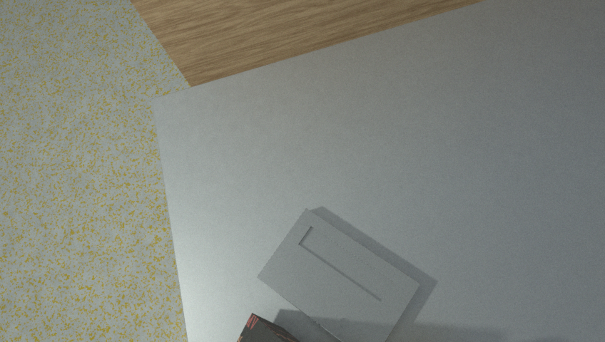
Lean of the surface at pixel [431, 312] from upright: 90°
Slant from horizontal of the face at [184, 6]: 90°
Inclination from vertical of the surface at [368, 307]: 90°
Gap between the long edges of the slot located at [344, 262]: 3 centimetres
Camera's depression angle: 69°
